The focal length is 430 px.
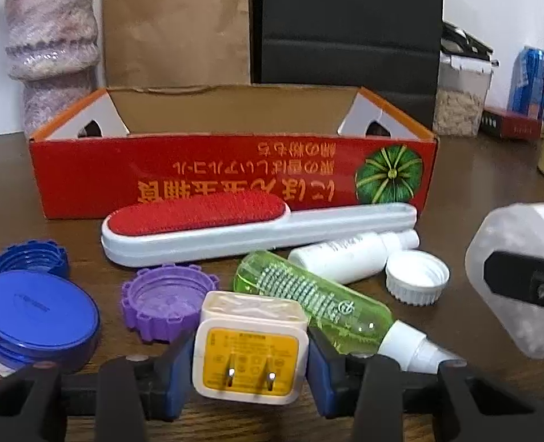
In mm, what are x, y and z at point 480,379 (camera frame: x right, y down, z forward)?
(50, 37, 87)

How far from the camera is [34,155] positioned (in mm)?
297

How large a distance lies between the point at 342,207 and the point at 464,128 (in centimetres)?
40.9

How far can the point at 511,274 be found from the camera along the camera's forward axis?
15.1cm

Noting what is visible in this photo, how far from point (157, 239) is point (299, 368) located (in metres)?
0.155

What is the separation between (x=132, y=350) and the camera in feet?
0.676

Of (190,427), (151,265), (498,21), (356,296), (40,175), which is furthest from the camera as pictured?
(498,21)

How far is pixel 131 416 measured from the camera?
72 millimetres

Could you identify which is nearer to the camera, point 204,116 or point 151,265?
point 151,265

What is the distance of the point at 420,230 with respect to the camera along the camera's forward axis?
13.37 inches

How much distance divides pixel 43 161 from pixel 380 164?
26.8 centimetres

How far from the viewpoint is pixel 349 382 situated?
103mm

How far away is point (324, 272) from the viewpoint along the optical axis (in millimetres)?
244

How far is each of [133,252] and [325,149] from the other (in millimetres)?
160

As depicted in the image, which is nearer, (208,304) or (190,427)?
(208,304)

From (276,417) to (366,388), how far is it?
4.04 inches

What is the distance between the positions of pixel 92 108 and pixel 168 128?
11.5 cm

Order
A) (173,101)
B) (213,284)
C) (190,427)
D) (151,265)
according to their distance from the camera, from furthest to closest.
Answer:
(173,101) > (151,265) > (213,284) > (190,427)

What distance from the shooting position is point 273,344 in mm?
135

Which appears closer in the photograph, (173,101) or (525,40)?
(173,101)

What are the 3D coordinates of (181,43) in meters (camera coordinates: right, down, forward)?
(-0.119, -0.240, 0.531)

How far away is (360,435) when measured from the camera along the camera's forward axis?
68 millimetres

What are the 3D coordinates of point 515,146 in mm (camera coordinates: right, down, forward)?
(395, -122, 605)
